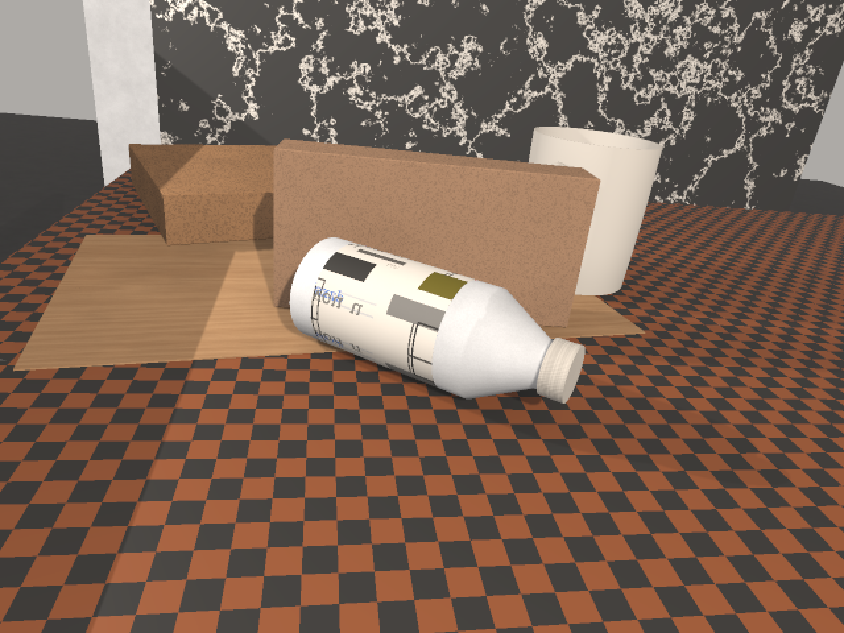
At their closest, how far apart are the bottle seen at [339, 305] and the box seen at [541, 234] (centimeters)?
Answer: 0.7 cm
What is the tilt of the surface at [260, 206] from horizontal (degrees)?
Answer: 90 degrees
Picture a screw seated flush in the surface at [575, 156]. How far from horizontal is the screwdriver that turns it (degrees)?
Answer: 0 degrees
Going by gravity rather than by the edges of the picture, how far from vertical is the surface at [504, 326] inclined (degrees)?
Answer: 46 degrees
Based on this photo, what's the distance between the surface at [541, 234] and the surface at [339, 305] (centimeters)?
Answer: 14.6 cm
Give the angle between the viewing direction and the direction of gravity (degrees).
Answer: 65 degrees
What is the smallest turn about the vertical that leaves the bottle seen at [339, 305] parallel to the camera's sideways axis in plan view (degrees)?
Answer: 31 degrees
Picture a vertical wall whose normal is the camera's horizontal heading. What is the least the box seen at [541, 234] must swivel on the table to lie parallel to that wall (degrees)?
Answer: 3 degrees
